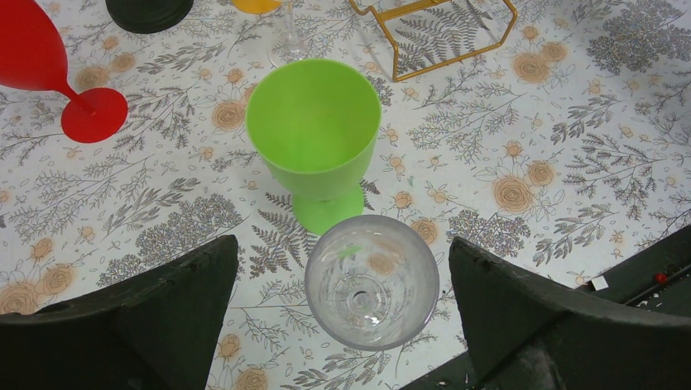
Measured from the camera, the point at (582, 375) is 6cm away.
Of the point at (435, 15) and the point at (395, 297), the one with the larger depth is the point at (435, 15).
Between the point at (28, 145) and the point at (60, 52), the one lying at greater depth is the point at (28, 145).
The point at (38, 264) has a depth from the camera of 35cm.
